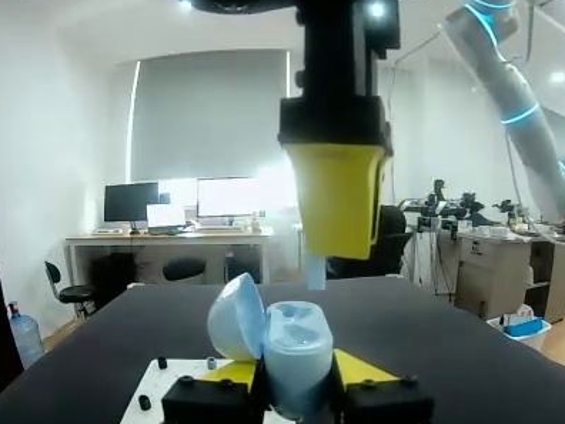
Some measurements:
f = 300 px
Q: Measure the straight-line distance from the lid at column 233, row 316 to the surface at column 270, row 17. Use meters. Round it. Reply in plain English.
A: distance from the lid at column 233, row 316 to the surface at column 270, row 17 is roughly 2.7 meters
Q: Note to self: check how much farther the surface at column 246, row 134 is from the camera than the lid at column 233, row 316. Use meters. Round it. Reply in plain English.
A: With the lid at column 233, row 316 set to zero depth, the surface at column 246, row 134 sits at 2.6 meters.
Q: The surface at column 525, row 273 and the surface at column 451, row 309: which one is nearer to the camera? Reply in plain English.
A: In this photo, of the surface at column 525, row 273 and the surface at column 451, row 309, the one closer to the camera is the surface at column 451, row 309.
